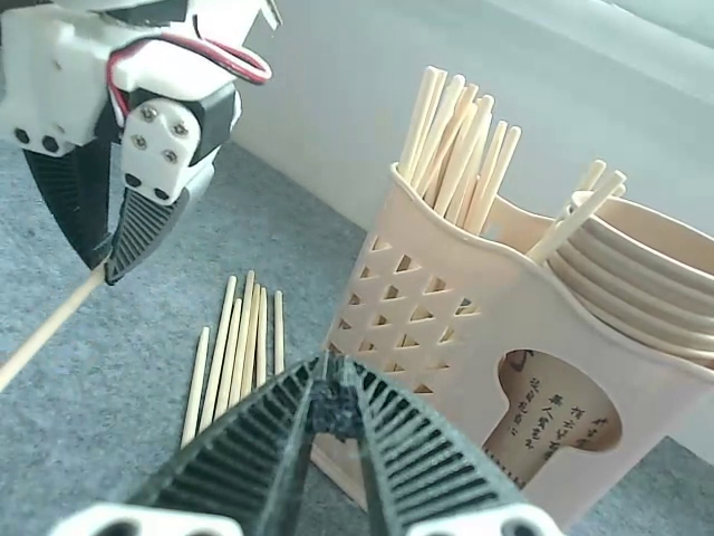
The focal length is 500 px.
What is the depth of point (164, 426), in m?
0.252
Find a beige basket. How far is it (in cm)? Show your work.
Location: (442, 300)
Endpoints: (374, 231), (650, 448)
Size in the image = √((650 - 374)² + (448 - 231)²) = 351 px
Physical size ≈ 13.4 cm
Depth = focal length · physical size / size in the image = 500 · 13.4 / 351 = 19.1 cm
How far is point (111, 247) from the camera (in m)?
0.204
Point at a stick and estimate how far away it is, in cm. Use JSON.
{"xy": [219, 348], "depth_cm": 30.7}
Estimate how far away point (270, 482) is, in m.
0.084
